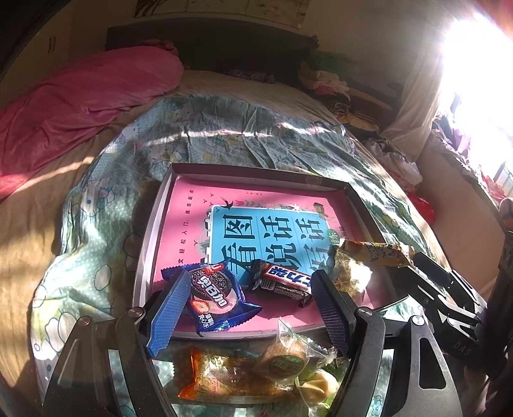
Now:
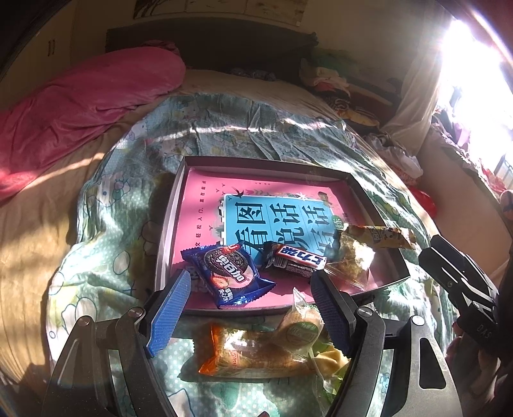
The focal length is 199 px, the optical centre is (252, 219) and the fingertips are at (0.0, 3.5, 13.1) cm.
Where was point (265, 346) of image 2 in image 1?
[248, 375]
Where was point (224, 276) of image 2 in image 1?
[206, 300]
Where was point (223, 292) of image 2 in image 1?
[203, 318]
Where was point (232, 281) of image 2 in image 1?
[213, 306]
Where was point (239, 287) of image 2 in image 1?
[220, 312]
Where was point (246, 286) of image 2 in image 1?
[229, 311]
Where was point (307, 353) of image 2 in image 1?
[293, 382]
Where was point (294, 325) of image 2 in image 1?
[278, 358]
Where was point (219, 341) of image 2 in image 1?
[199, 368]
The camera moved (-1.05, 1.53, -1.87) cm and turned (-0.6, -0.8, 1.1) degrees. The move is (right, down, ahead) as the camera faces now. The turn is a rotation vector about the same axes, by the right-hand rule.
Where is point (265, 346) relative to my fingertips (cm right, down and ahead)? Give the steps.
In image 1: (248, 375)
Lens distortion: too large to triangulate
Depth by eye ≈ 14.5 cm
Right of the camera ≈ 1.2 cm
Down from the camera ≈ 10.9 cm
Offset = (right, down, depth) − fingertips = (1.2, 10.9, 14.5) − (0.0, 3.5, 13.1) = (1.2, 7.4, 1.4) cm
If I closed now, would that point be between the fingertips? no
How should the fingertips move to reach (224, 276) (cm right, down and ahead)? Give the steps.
In image 1: (206, 300)
Lens distortion: too large to triangulate
Depth by eye ≈ 17.4 cm
Right of the camera = (x − centre x) × depth ÷ focal length = (224 − 252) × 17.4 ÷ 199 = -2.4 cm
Down from the camera = (y − centre y) × depth ÷ focal length = (276 − 219) × 17.4 ÷ 199 = 5.0 cm
Offset = (right, down, depth) − fingertips = (-2.4, 5.0, 17.4) − (0.0, 3.5, 13.1) = (-2.4, 1.5, 4.3) cm
If I closed now, would that point be between the fingertips? no
